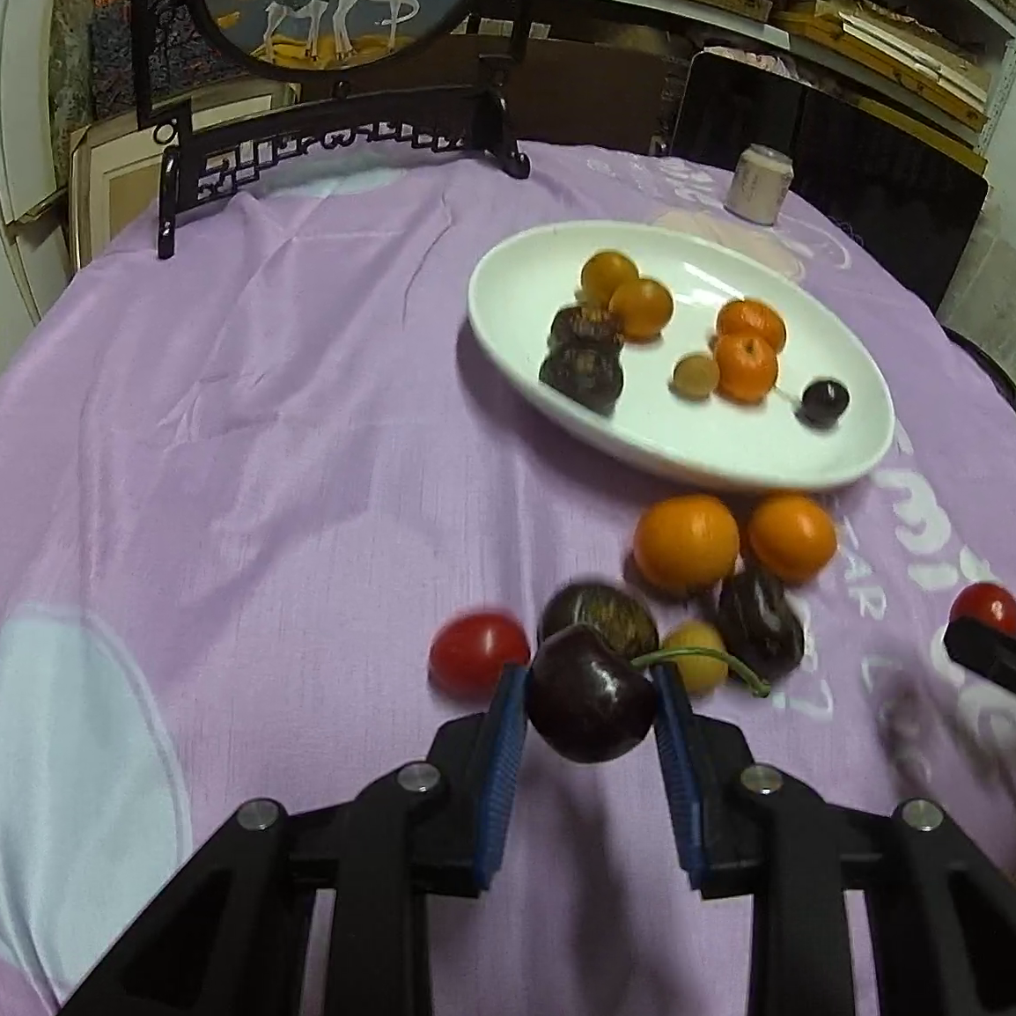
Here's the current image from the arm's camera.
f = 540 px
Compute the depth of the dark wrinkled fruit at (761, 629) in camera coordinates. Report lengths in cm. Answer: 17.7 cm from the camera.
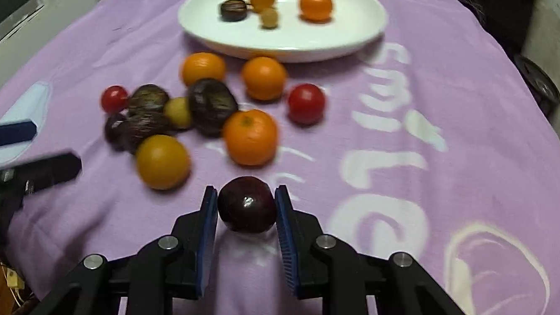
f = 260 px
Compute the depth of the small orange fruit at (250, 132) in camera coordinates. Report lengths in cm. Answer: 16.2 cm from the camera.
